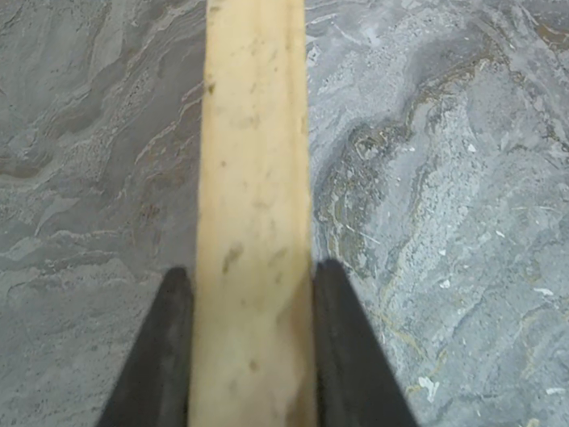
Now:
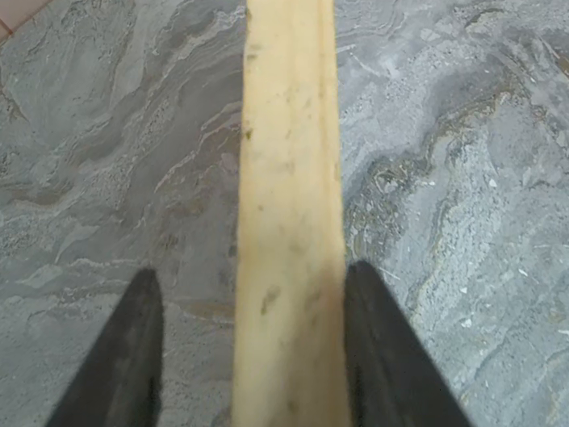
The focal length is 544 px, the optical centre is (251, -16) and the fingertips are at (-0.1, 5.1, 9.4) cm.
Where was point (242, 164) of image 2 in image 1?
[205, 119]
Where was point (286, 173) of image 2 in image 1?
[251, 128]
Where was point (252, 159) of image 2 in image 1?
[214, 114]
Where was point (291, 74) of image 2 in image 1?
[257, 26]
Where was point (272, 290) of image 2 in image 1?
[234, 248]
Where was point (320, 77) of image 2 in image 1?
[287, 29]
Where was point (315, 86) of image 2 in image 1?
[282, 38]
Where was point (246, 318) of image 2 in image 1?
[207, 276]
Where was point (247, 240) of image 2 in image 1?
[208, 196]
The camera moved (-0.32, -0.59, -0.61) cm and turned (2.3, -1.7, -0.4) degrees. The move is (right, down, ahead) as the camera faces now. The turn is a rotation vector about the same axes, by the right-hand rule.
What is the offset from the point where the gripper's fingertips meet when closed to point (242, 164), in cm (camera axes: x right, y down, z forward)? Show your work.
In image 1: (205, 119)
Lens distortion: small, but non-square pixels can throw off triangulation
Estimated depth ≈ 9.6 cm
Right of the camera ≈ -0.2 cm
Down from the camera ≈ 3.0 cm
From the fingertips = (right, down, depth) - fingertips = (-0.2, 3.0, 9.6) - (-0.1, 5.1, 9.4) = (-0.1, -2.1, 0.2) cm
Between the fingers? no
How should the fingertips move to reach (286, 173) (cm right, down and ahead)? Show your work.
In image 1: (251, 128)
Lens distortion: small, but non-square pixels can throw off triangulation
Estimated depth ≈ 9.5 cm
Right of the camera ≈ 0.6 cm
Down from the camera ≈ 3.1 cm
From the fingertips = (right, down, depth) - fingertips = (0.6, 3.1, 9.5) - (-0.1, 5.1, 9.4) = (0.7, -2.0, 0.1) cm
Between the fingers? maybe
